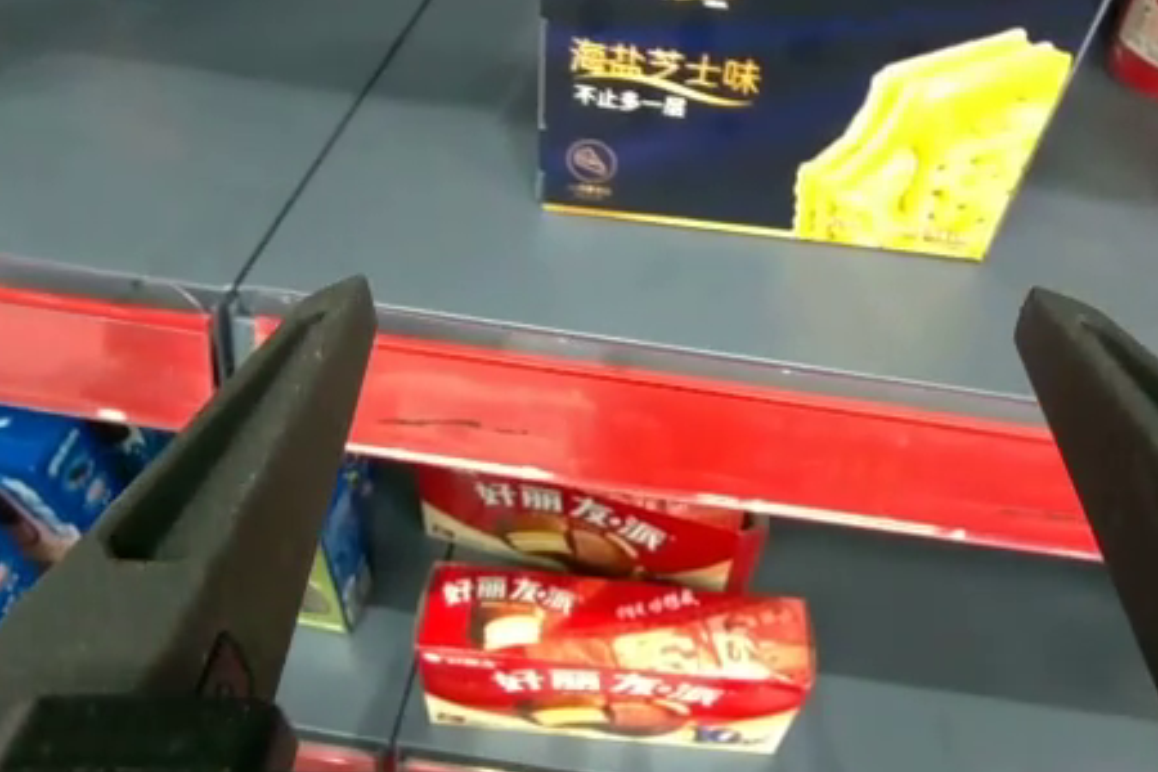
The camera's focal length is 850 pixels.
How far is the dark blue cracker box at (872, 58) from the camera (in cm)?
26.8
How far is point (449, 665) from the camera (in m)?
0.519
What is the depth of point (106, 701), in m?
0.061
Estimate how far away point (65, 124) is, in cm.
32.2
